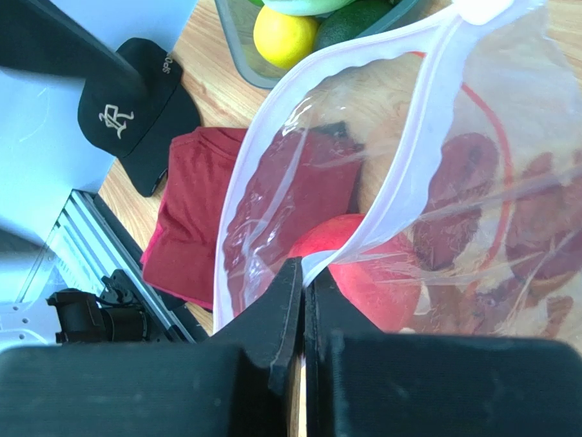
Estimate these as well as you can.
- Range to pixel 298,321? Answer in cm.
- ~9.4 centimetres
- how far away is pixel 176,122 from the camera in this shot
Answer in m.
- ~0.617 metres
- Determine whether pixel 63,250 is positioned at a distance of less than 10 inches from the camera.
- No
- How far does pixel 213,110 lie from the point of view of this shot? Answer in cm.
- ~60.5 centimetres
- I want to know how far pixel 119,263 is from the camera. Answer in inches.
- ~26.7 inches
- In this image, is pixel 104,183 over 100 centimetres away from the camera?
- No
